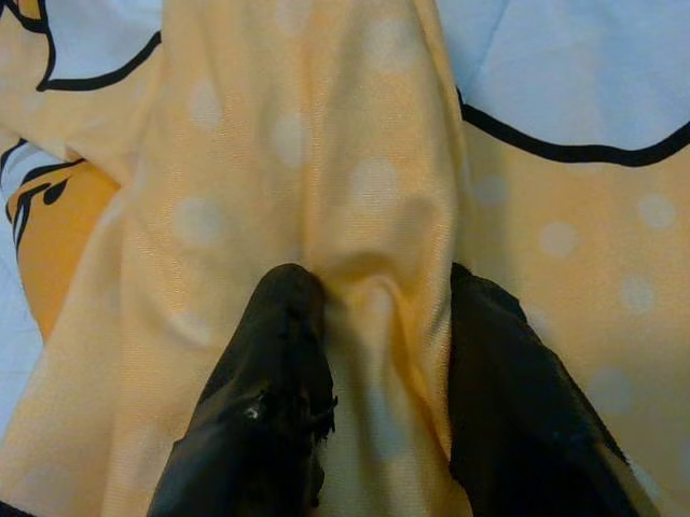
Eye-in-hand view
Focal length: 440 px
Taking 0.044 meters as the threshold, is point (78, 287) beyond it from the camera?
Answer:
Yes
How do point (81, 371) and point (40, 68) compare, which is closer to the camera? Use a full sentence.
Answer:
Between point (81, 371) and point (40, 68), the one closer to the camera is point (81, 371).
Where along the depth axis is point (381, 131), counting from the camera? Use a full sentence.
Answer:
From the viewpoint of this photo, point (381, 131) is 0.091 meters away.
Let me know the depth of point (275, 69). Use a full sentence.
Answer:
The picture puts point (275, 69) at a depth of 0.099 meters.
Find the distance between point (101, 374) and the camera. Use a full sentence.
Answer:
Measured from the camera, point (101, 374) is 0.100 meters away.
